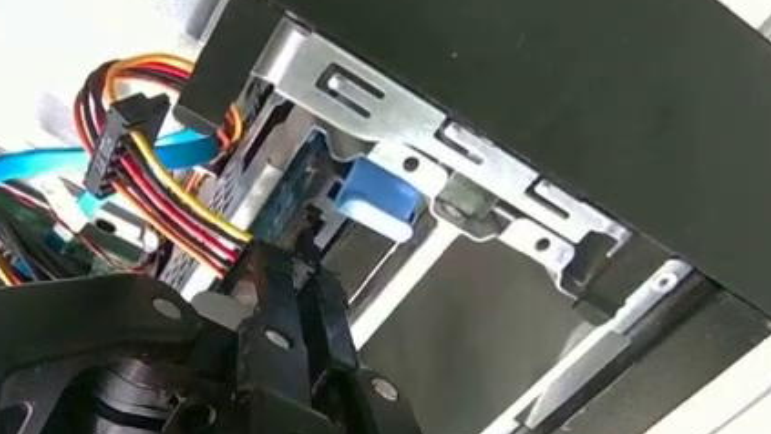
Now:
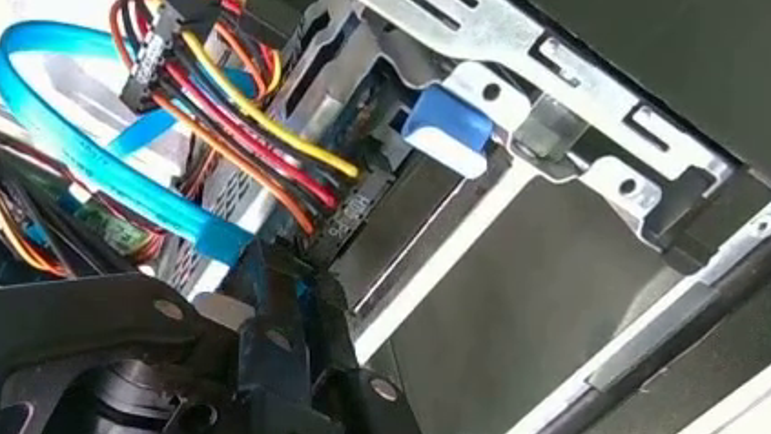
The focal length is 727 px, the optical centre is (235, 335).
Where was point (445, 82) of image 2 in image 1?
[369, 156]
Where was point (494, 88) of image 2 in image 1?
[413, 160]
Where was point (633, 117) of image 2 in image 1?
[534, 189]
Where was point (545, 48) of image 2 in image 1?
[449, 131]
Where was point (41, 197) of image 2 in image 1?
[27, 236]
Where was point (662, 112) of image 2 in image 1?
[558, 185]
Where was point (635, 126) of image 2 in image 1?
[537, 197]
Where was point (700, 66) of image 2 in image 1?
[585, 149]
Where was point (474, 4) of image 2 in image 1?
[382, 96]
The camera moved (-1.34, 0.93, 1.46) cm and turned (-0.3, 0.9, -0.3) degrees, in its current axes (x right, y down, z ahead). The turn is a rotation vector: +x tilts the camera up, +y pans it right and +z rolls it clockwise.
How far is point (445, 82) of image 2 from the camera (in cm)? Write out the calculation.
Match in image 1: (369, 156)
Lens distortion: small
Without the rotation = (369, 156) rotated by (0.3, -0.9, 0.3) degrees = (358, 153)
Parallax in x = 358 - 445 = -87 px
Pixels from centre = 358 - 235 = 123 px
Depth = (focal length * move right - pixels from centre * move ahead) / parallax = (727 * (-1.34) - 123 * 1.46) / (-87) = (-974.18 - 179.58) / (-87) = -1153.76 / (-87) = 13.3 cm
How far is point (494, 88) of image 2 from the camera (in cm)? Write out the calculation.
Match in image 1: (413, 160)
Lens distortion: small
Without the rotation = (413, 160) rotated by (0.3, -0.9, 0.3) degrees = (402, 158)
Parallax in x = 402 - 494 = -92 px
Pixels from centre = 402 - 235 = 167 px
Depth = (focal length * move right - pixels from centre * move ahead) / parallax = (727 * (-1.34) - 167 * 1.46) / (-92) = (-974.18 - 243.82) / (-92) = -1218 / (-92) = 13.2 cm
